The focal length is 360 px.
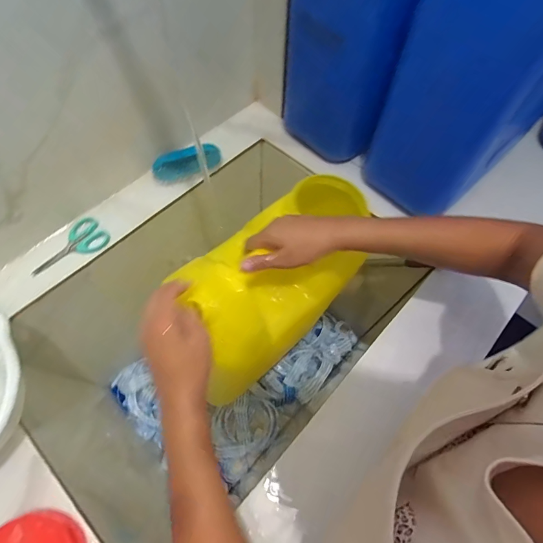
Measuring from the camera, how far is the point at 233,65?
2.226 ft

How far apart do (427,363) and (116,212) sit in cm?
54.6

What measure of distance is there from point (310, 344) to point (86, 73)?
0.680 meters

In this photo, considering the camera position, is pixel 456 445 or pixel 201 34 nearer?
pixel 456 445

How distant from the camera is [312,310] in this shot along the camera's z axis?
527 mm

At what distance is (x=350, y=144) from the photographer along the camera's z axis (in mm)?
673

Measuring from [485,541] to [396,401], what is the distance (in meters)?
0.292

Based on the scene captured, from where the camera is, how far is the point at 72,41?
0.450 metres

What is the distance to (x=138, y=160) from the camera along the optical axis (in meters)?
0.611

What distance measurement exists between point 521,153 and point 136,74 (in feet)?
2.233

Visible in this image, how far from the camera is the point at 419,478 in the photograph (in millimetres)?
276

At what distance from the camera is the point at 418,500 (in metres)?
0.258

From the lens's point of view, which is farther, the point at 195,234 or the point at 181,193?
the point at 195,234

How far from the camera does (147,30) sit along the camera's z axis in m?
0.645

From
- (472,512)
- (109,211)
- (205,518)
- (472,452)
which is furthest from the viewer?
(109,211)

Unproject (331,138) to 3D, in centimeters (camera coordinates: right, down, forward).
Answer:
(11.2, -24.7, 67.1)

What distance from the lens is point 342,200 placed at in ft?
1.848

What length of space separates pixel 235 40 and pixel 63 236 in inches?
17.63

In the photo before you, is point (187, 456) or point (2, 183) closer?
point (187, 456)

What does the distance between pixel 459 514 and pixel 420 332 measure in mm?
325

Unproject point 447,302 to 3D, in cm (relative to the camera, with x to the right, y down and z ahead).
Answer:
(26.6, 4.6, 54.8)

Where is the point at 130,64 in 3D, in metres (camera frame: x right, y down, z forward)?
(-0.202, -0.297, 0.520)

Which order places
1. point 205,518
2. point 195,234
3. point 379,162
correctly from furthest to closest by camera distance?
point 195,234 → point 379,162 → point 205,518
